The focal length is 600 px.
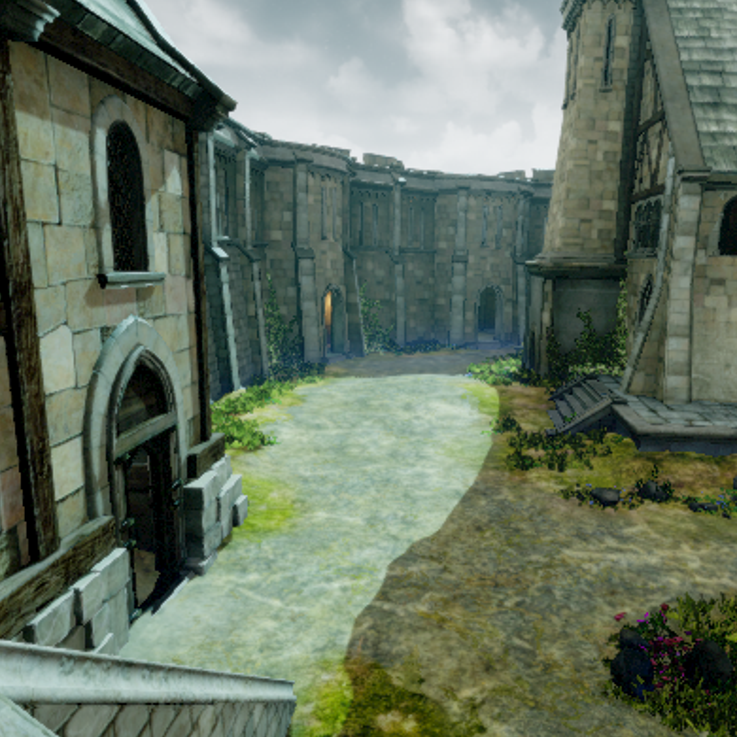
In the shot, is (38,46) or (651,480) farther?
(651,480)

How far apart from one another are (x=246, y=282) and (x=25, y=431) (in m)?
19.9

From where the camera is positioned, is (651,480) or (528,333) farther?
(528,333)

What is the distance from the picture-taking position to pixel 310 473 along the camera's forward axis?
14.9m

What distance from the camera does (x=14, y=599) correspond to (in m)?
6.13

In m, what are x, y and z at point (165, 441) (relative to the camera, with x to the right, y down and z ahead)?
(-3.02, 1.11, 9.43)

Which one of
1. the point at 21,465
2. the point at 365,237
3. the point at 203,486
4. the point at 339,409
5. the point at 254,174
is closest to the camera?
the point at 21,465

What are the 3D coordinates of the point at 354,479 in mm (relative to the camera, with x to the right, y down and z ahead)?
(-290, 2661, 14481)

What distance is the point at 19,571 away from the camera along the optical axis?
6.47 metres

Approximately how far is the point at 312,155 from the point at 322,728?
2667 cm

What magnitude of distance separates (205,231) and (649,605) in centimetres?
1845

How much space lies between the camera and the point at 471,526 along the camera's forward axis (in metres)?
11.8

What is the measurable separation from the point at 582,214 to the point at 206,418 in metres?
17.7

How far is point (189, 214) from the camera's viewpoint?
10.2 metres

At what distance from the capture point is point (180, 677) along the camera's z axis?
14.1ft

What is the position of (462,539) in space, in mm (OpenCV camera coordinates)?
(1807, 3261, 11281)

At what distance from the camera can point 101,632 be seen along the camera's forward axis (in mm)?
7361

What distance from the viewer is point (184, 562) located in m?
10.00

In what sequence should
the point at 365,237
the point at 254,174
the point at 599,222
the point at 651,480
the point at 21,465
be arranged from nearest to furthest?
1. the point at 21,465
2. the point at 651,480
3. the point at 599,222
4. the point at 254,174
5. the point at 365,237

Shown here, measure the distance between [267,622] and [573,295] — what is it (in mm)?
18350

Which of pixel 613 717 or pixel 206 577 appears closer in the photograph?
pixel 613 717

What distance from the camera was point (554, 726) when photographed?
21.7ft

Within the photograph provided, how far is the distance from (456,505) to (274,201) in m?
20.3
